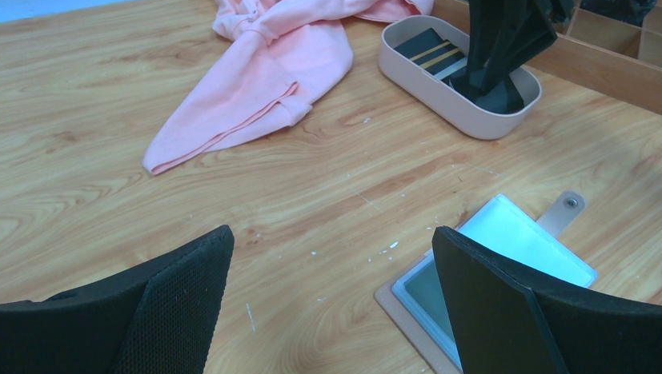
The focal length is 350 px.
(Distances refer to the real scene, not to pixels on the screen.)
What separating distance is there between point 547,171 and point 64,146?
495 millimetres

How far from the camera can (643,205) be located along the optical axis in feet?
1.120

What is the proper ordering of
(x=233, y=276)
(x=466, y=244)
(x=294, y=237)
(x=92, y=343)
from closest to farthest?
(x=92, y=343) < (x=466, y=244) < (x=233, y=276) < (x=294, y=237)

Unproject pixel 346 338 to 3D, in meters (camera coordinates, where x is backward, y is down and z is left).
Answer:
(-0.257, 0.113, -0.011)

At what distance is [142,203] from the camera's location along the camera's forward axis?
1.023 feet

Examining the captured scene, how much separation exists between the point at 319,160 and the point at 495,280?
27.0 centimetres

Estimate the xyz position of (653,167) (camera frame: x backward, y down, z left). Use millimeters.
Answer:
(-373, -22, -355)

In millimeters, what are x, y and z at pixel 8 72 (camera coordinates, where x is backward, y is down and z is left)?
(-397, -131, 369)

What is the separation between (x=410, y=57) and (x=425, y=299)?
282 millimetres

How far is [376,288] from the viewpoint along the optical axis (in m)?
0.280

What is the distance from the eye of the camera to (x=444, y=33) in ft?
1.439

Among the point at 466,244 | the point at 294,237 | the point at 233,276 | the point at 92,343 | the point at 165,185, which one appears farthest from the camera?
the point at 165,185

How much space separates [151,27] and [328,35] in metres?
0.239

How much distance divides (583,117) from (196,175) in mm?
449

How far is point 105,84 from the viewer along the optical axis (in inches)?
15.57

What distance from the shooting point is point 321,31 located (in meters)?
0.432

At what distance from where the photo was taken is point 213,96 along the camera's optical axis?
14.57 inches

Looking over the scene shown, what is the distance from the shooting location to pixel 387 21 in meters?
0.483

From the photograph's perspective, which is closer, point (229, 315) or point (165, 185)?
point (229, 315)

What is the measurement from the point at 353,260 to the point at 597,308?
0.776ft

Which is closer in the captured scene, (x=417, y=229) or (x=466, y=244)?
(x=466, y=244)

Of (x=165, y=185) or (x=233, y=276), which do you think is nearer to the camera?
(x=233, y=276)

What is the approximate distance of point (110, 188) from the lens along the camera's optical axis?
0.319 metres
